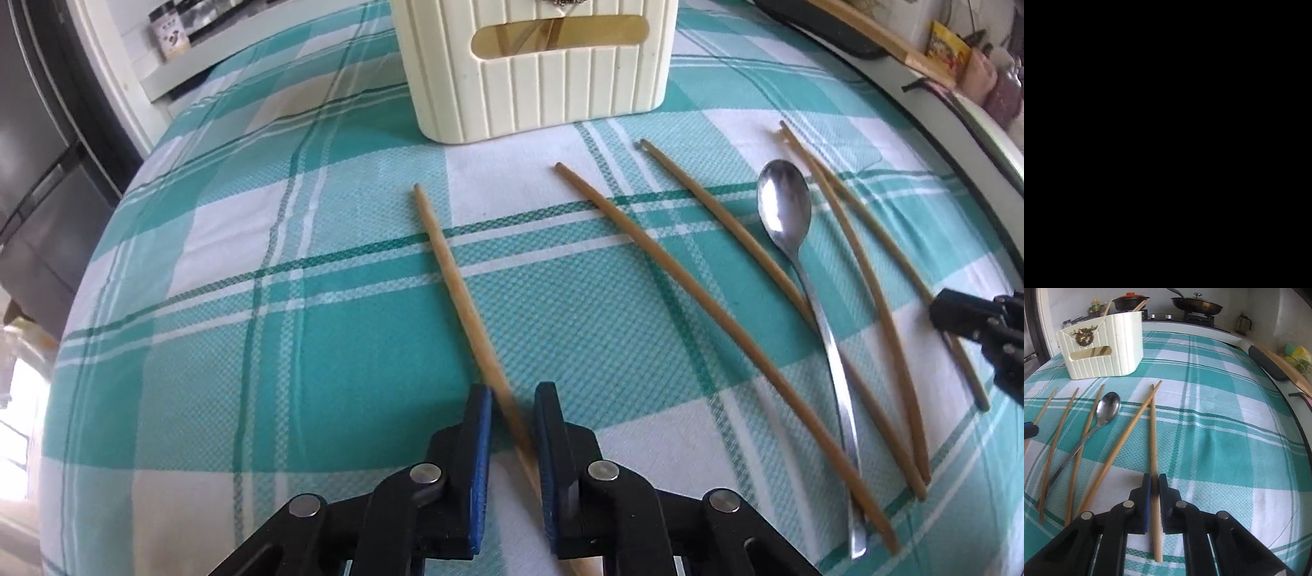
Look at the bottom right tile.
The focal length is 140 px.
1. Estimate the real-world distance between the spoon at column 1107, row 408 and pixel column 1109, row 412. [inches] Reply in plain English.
The Euclidean distance from the spoon at column 1107, row 408 to pixel column 1109, row 412 measures 0.2 inches.
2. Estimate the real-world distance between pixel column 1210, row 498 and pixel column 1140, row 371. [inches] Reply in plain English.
The Euclidean distance from pixel column 1210, row 498 to pixel column 1140, row 371 measures 9.7 inches.
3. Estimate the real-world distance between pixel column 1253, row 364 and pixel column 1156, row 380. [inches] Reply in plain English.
The Euclidean distance from pixel column 1253, row 364 to pixel column 1156, row 380 measures 16.0 inches.
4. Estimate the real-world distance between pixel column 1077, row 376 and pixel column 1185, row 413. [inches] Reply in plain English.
The Euclidean distance from pixel column 1077, row 376 to pixel column 1185, row 413 measures 9.4 inches.
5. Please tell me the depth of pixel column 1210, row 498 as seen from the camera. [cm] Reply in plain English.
From the viewpoint of this photo, pixel column 1210, row 498 is 11.5 centimeters away.
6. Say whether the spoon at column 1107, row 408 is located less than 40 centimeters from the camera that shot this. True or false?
true
